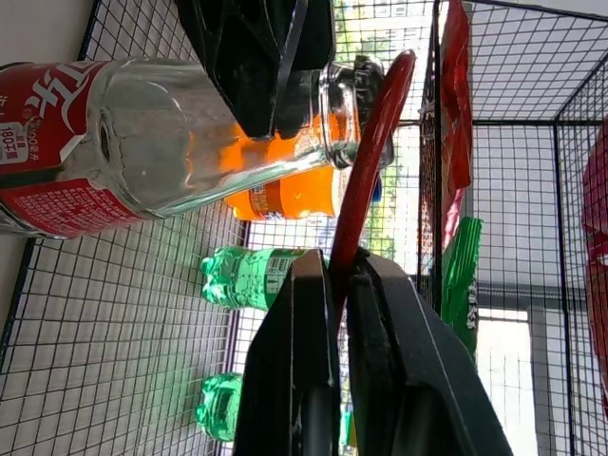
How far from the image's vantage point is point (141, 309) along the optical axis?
0.272m

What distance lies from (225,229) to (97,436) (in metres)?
0.220

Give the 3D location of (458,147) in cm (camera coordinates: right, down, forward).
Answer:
(8.7, -4.4, 20.8)

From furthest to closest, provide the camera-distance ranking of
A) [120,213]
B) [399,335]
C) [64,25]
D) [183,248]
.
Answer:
[183,248], [64,25], [120,213], [399,335]

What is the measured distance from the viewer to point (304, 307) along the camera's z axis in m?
0.069

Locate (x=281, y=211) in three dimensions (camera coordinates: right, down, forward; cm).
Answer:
(-1.8, -1.4, 34.4)

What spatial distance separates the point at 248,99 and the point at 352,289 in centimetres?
4.5

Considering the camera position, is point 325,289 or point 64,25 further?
point 64,25

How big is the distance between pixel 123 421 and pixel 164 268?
0.367 feet

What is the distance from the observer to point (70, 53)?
197 millimetres

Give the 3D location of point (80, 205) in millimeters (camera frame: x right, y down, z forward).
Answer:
(-70, -7, 117)

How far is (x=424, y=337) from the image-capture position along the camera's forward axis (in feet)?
0.206

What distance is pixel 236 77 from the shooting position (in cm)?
7.8

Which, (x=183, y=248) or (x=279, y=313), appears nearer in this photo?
(x=279, y=313)

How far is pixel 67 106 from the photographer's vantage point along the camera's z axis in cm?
10.9

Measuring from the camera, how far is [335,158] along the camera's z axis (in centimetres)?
11.1

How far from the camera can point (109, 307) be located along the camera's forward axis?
0.785 feet

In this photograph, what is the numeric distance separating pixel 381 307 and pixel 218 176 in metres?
0.068

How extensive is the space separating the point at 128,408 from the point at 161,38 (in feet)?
0.873

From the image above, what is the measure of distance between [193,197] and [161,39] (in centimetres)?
20.6

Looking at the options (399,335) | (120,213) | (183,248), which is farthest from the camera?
(183,248)

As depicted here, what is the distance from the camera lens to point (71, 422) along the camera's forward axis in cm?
21.1

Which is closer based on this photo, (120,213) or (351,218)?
(351,218)
